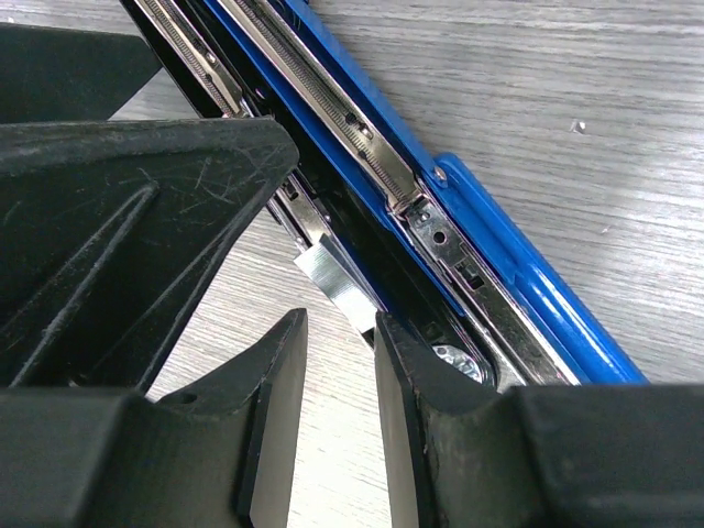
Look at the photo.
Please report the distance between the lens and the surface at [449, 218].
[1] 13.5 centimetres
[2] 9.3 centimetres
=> 1
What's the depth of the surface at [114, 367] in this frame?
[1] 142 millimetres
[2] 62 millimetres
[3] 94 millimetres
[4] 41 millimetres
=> 3
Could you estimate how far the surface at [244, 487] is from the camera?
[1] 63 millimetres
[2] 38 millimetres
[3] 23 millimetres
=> 1
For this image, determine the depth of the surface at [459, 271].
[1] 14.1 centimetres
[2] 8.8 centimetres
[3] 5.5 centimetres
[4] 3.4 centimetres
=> 1
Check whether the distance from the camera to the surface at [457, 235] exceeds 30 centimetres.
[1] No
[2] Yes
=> 1
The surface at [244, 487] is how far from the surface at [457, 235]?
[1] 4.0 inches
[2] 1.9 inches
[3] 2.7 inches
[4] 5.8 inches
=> 1
